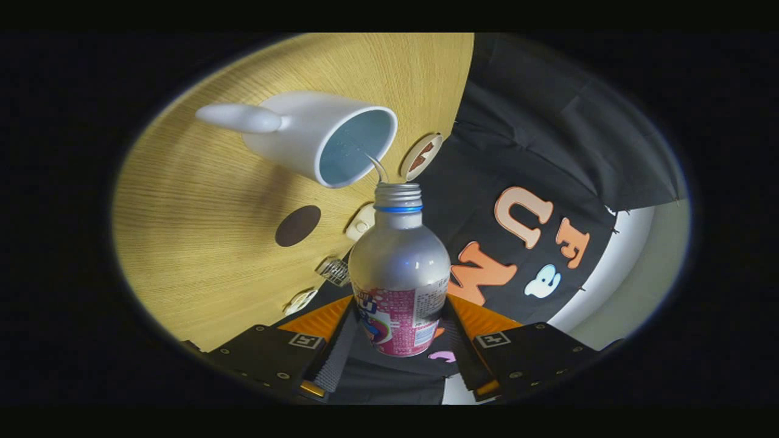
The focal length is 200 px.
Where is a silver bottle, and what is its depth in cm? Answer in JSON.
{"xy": [398, 267], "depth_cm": 10.3}
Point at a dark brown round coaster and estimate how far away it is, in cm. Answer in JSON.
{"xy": [297, 225], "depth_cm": 31.2}
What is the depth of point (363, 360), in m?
0.650
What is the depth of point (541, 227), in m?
0.725
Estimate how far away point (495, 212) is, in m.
0.765
